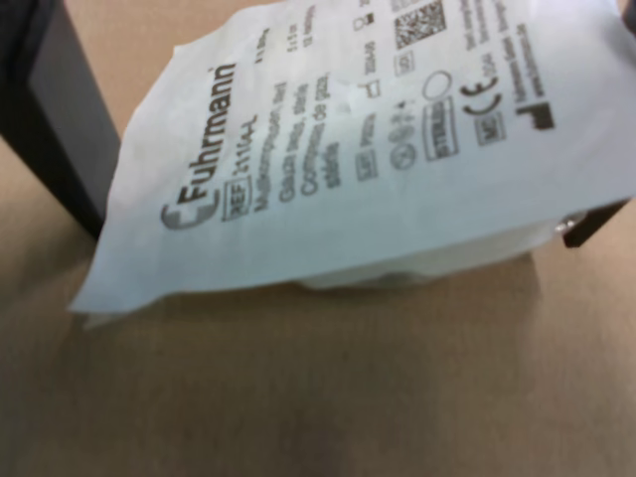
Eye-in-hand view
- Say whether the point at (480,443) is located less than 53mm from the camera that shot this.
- No.
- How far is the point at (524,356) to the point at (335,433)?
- 36mm.
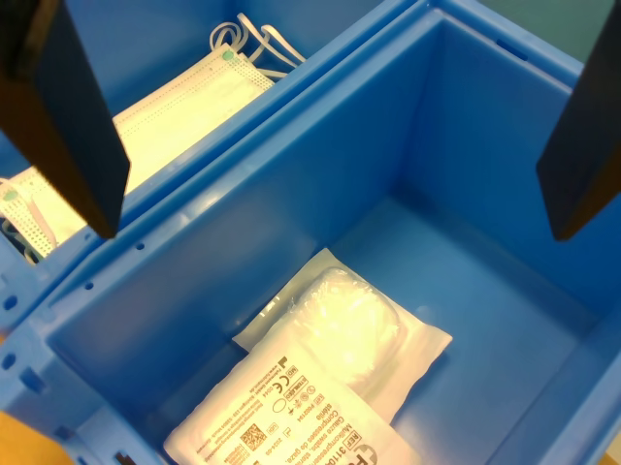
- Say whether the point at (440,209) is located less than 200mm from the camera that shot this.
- No.
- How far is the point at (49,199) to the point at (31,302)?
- 144mm.
